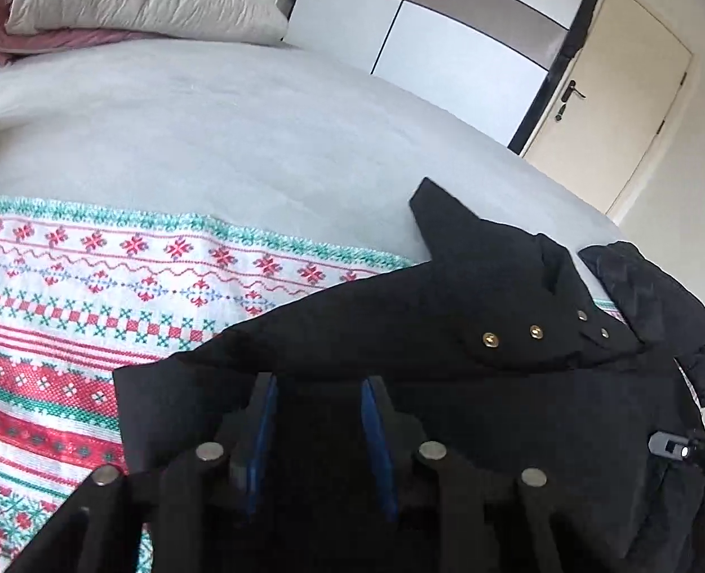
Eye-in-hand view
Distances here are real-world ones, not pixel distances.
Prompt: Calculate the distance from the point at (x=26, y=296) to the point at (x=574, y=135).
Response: roughly 261.7 centimeters

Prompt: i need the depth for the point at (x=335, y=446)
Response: Depth: 12.4 centimeters.

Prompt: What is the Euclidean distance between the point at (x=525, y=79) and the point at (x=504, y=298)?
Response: It comes to 192.7 centimeters.

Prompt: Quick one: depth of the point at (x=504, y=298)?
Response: I'd estimate 22.0 centimeters.

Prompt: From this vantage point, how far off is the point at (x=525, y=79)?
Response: Looks like 150.0 centimeters.

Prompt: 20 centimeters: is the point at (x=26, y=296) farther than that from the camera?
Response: No.

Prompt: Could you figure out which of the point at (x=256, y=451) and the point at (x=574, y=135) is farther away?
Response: My answer is the point at (x=574, y=135).

